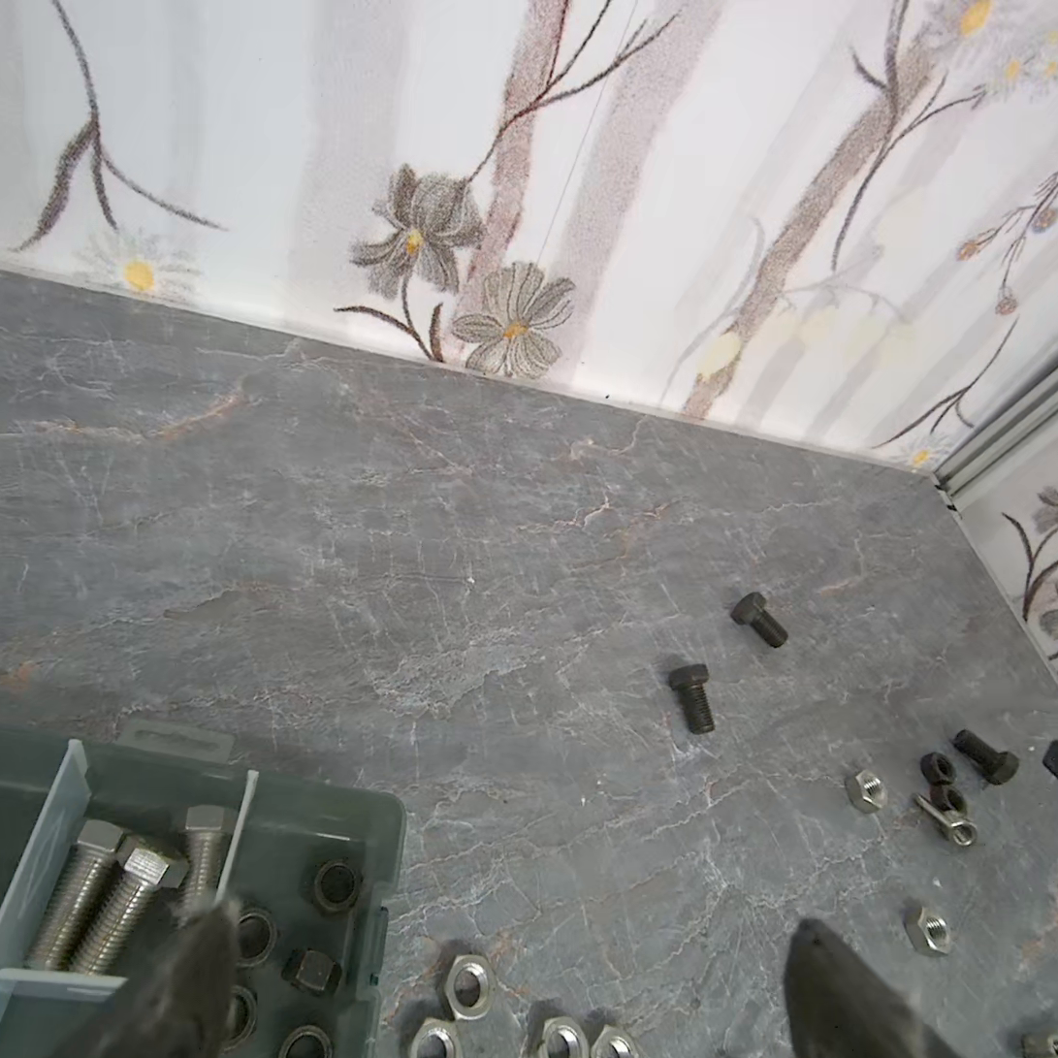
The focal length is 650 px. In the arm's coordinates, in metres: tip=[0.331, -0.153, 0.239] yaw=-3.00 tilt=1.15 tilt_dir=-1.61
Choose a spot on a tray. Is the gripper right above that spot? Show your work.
Tray: pixel (377, 856)
Spot straight below the gripper: (296, 1051)
Error right in the picture ~ 0.022 m
Error up in the picture ~ 0.067 m
Picture right, in the arm's axes = (cos(yaw), sin(yaw)) = (cos(-3.00), sin(-3.00)) = (-0.990, -0.141)
Picture up, in the arm's axes = (-sin(yaw), cos(yaw)) = (0.141, -0.990)
Move = error right * picture right + error up * picture up = 0.022 * (-0.990, -0.141) + 0.067 * (0.141, -0.990) = (-0.012, -0.069) m
Target = tip + move = (0.331, -0.153) + (-0.012, -0.069) = (0.319, -0.222) m
Distance to move = sqrt((-0.012)**2 + (-0.069)**2) = 0.070 m
Lined up (within 0.02 m)? 0.070 >= 0.02, so no
